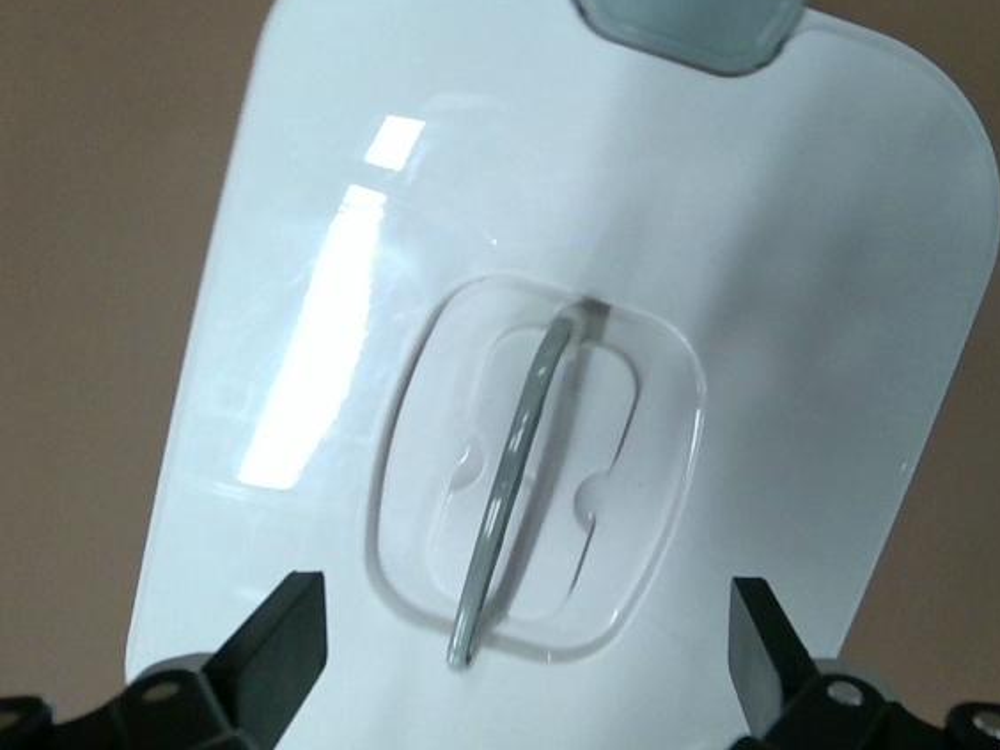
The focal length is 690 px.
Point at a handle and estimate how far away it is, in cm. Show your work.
Position in the image: (529, 408)
Edges: (451, 667), (562, 315)
Apparent span = sqrt((562 - 451)^2 + (667 - 315)^2) = 369 px
True span ≈ 13.5 cm
Depth = focal length * true span / apparent span = 690 * 13.5 / 369 = 25.2 cm
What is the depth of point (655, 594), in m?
0.250
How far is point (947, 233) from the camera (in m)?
0.227
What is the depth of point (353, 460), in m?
0.242
